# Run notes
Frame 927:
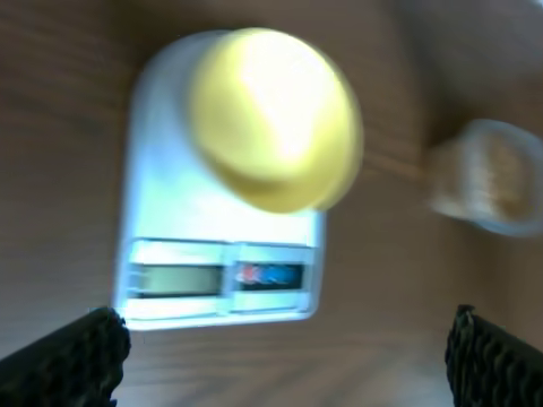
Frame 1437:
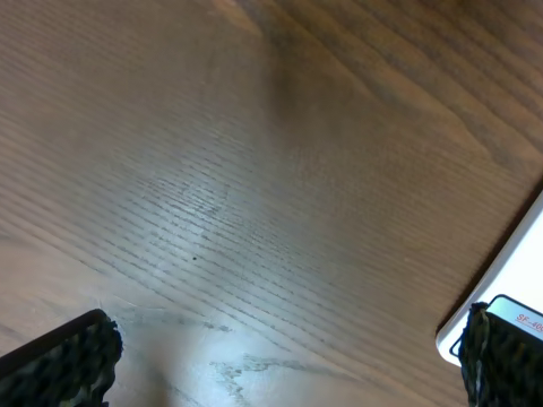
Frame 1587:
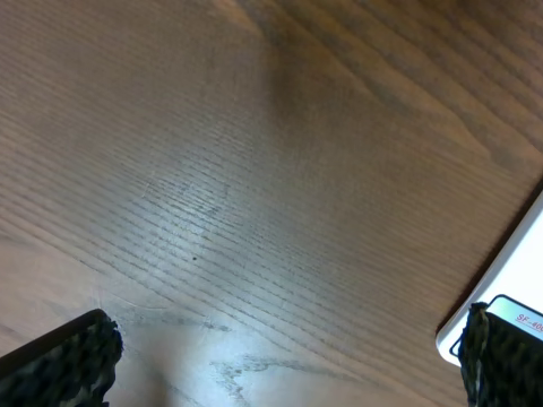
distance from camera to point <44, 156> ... 231 millimeters
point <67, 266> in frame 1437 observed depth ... 247 millimeters
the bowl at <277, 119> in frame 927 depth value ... 284 millimeters
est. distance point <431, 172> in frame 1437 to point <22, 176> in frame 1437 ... 256 millimeters
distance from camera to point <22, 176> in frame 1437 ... 234 millimeters
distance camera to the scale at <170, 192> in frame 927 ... 257 millimeters
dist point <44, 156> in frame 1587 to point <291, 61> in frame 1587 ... 161 millimeters
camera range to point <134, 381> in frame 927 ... 257 millimeters
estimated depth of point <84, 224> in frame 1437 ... 241 millimeters
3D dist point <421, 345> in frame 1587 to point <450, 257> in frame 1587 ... 69 millimeters
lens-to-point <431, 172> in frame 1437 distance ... 227 millimeters
